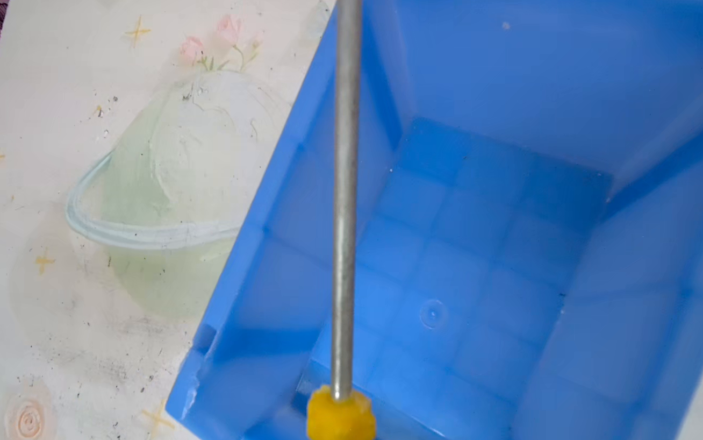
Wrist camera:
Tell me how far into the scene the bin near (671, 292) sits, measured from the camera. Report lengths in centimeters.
10.8 centimeters.
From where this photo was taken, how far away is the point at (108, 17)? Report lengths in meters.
The point at (108, 17) sits about 0.372 meters away.
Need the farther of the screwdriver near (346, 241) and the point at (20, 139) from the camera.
The point at (20, 139) is deeper.
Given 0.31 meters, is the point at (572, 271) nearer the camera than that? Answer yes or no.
yes
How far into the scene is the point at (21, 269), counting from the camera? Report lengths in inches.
The depth is 13.1 inches.
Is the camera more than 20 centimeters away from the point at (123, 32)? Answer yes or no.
yes
